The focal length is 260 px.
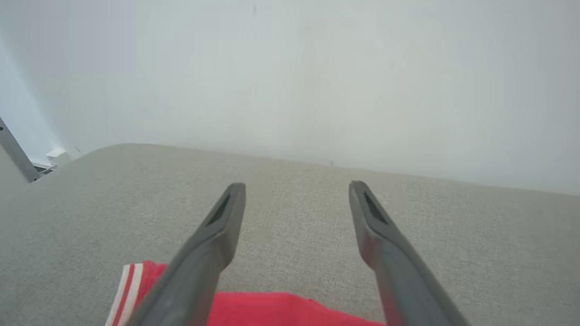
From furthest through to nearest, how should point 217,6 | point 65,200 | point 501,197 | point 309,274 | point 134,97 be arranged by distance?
point 134,97 > point 217,6 > point 65,200 > point 501,197 > point 309,274

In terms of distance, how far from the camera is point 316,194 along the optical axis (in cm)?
36.6

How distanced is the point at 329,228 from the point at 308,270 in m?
0.062

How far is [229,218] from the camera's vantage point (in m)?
0.092

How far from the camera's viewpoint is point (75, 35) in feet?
2.384

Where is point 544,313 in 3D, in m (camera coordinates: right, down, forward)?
(0.216, 0.127, 0.191)

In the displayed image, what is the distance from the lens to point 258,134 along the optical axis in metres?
0.673

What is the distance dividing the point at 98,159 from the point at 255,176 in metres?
0.364

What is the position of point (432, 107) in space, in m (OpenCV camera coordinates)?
(0.275, -0.108, 0.496)

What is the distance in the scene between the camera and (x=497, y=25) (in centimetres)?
40.3

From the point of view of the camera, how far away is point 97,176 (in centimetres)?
47.8

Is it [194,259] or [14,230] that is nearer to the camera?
[194,259]

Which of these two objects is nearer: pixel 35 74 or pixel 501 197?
pixel 501 197

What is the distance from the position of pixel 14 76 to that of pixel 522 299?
1.378 meters

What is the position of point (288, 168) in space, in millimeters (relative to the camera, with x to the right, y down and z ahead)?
(-1, 9, 446)

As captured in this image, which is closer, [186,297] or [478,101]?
[186,297]

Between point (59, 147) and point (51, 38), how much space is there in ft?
1.410

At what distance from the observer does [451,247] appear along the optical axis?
26.1 cm

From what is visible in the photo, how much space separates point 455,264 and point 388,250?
0.748 ft

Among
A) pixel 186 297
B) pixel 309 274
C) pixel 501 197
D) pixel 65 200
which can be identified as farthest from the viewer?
pixel 65 200

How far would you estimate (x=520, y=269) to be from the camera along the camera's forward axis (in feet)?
0.753

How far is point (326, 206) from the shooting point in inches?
13.33

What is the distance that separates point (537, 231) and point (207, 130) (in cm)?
70.4
